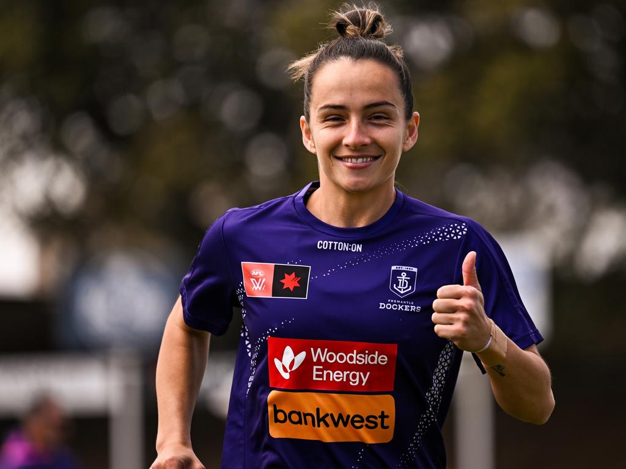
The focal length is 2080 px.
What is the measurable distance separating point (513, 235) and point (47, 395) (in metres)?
7.86

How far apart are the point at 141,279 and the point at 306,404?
53.5 ft

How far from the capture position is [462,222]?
6.30 m

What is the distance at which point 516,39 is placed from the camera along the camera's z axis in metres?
24.6

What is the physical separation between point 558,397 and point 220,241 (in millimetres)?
22834

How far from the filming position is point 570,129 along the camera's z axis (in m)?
26.0

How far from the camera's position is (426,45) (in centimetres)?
2603

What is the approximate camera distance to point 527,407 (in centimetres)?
604

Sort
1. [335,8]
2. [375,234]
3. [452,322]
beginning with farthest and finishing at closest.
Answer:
1. [335,8]
2. [375,234]
3. [452,322]

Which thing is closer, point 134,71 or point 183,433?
point 183,433

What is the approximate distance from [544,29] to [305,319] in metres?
19.0

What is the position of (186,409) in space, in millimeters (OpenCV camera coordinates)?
(-404, 561, 6648)

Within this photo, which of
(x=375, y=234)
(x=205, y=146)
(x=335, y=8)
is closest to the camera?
(x=375, y=234)

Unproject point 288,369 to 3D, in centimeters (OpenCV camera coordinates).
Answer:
(-7, 40, 609)

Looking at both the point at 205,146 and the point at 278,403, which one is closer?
the point at 278,403

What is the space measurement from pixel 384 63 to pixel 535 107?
18.5 m

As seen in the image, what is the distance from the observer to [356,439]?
5980mm

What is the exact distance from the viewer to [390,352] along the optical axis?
603 centimetres

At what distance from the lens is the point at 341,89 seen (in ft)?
20.2

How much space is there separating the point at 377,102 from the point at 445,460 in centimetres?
116

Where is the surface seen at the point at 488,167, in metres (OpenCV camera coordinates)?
(2.23, -0.85, 26.41)

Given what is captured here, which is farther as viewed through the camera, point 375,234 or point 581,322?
point 581,322

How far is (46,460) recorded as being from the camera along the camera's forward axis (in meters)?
18.2
